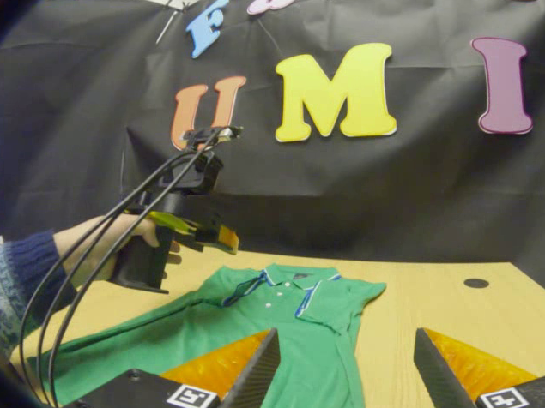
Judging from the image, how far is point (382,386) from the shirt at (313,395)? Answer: Measured in 3D, the distance from point (382,386) to the shirt at (313,395) is 7.9 cm.
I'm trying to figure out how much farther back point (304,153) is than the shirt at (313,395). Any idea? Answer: The depth of point (304,153) exceeds that of the shirt at (313,395) by 49.7 cm.
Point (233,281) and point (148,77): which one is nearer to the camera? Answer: Depth-wise, of point (233,281) and point (148,77), the nearer is point (233,281).
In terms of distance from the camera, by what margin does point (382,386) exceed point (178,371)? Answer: Depth-wise, point (382,386) exceeds point (178,371) by 13.0 cm.
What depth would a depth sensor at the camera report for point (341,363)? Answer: Measured from the camera, point (341,363) is 27.9 cm away.
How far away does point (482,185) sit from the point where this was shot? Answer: The camera's distance to point (482,185) comes out to 50.4 cm.
